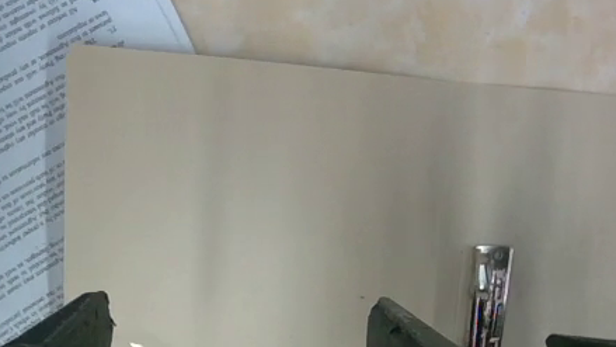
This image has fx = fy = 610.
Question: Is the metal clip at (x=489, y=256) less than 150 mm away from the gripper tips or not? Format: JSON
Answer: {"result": false}

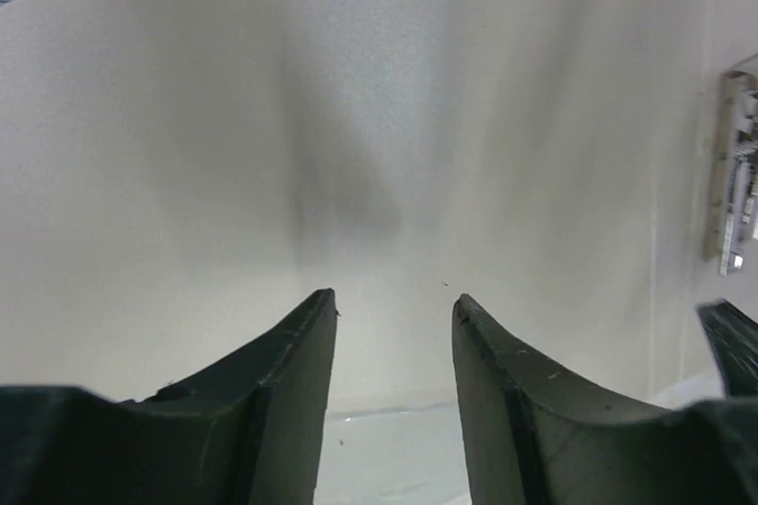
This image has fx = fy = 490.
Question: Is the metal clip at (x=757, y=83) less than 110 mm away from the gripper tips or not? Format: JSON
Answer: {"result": false}

